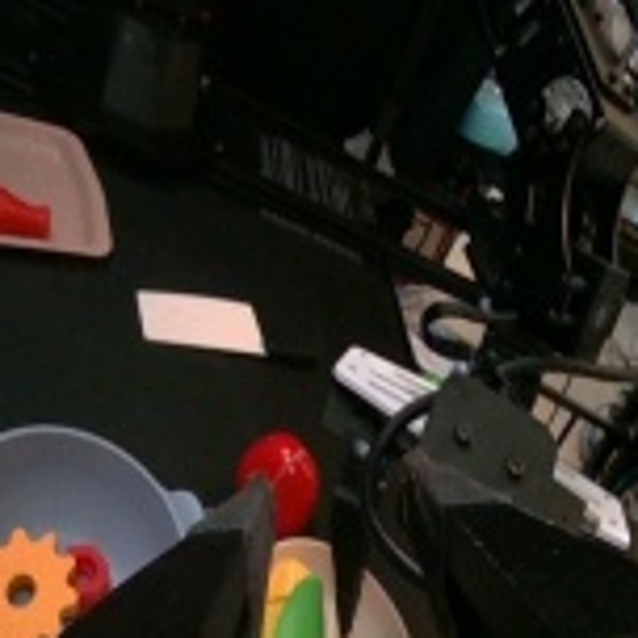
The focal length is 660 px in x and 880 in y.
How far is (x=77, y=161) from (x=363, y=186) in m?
0.41

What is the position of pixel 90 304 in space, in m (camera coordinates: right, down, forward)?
(-0.176, -0.008, 0.504)

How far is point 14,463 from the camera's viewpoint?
330 millimetres

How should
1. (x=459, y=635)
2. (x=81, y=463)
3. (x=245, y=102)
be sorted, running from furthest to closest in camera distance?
(x=245, y=102)
(x=81, y=463)
(x=459, y=635)

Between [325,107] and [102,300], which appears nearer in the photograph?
[102,300]

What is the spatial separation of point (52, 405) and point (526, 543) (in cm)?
38.5

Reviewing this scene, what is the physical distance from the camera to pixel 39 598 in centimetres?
30.8

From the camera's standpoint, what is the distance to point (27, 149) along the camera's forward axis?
1.944 feet

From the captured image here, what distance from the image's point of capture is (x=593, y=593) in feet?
0.27

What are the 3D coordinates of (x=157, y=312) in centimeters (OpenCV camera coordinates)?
(-13.2, -0.3, 53.5)

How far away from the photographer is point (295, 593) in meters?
0.37

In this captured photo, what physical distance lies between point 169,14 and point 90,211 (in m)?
0.19

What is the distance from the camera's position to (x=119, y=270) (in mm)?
547

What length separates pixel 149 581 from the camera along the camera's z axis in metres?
0.10

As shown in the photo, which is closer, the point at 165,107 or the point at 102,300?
the point at 102,300

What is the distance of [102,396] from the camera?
449mm

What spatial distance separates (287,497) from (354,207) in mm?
480

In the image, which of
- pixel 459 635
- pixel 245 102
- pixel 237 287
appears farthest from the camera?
pixel 245 102

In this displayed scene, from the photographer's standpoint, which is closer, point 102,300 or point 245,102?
point 102,300

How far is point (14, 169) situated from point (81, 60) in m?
0.15

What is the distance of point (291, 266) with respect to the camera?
687 mm

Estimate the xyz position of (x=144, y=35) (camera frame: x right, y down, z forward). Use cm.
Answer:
(-17.0, -20.6, 65.3)

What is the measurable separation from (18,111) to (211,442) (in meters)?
0.34
